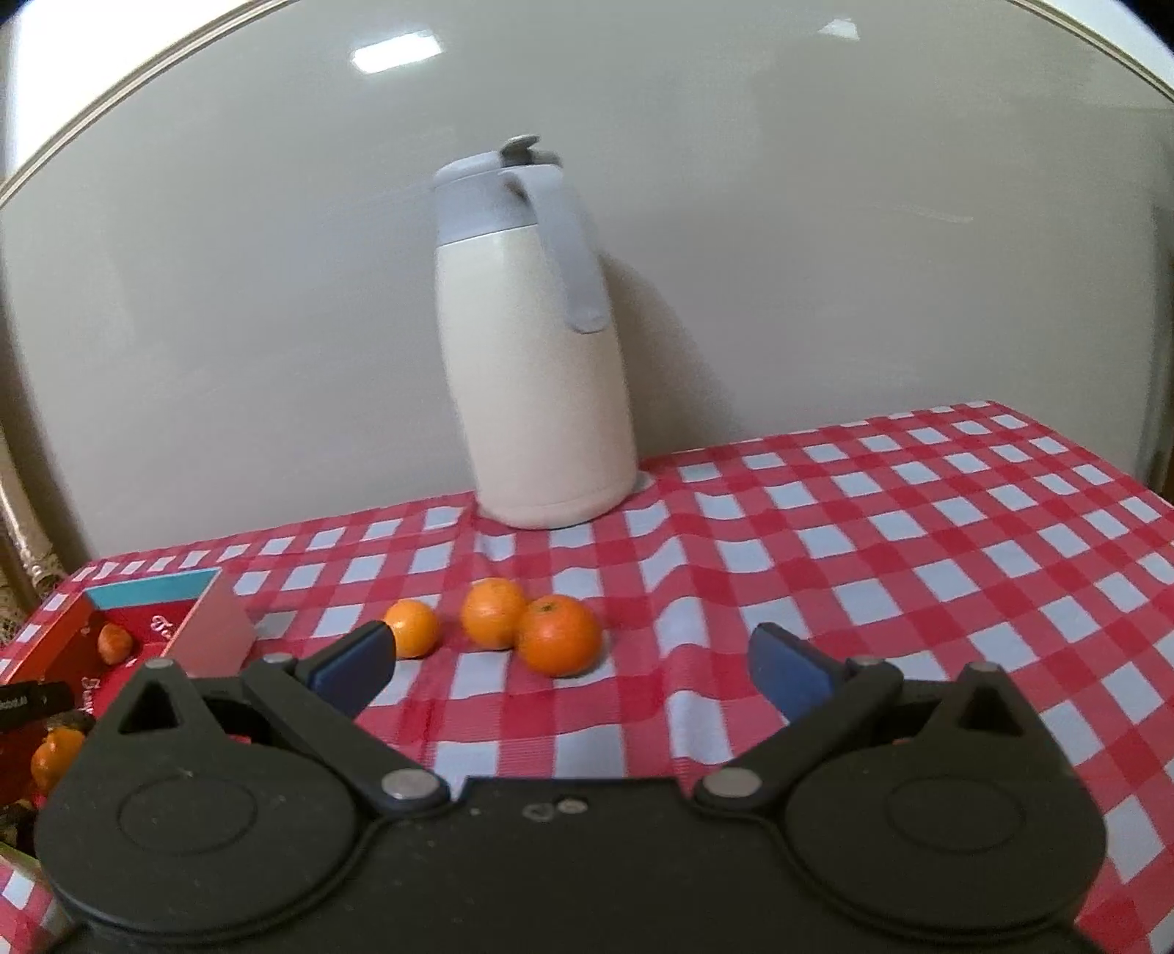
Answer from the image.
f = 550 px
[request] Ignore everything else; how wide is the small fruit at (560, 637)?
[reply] 4.1 centimetres.
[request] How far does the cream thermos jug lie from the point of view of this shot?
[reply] 32.4 centimetres.
